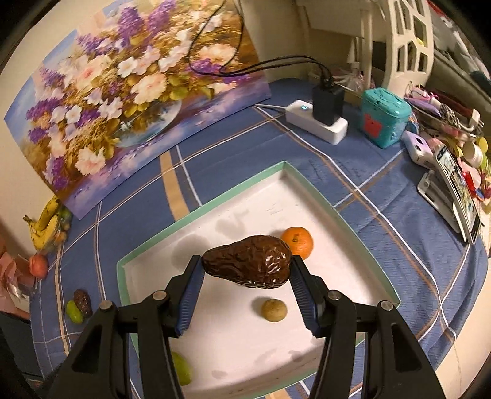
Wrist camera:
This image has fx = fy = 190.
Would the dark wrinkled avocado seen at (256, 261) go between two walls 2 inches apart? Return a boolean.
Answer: True
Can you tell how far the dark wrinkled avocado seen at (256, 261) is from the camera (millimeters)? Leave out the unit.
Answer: 102
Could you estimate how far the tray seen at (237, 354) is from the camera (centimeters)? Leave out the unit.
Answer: 16.8
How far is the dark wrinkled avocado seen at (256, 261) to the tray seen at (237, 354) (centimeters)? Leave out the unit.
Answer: 15.0
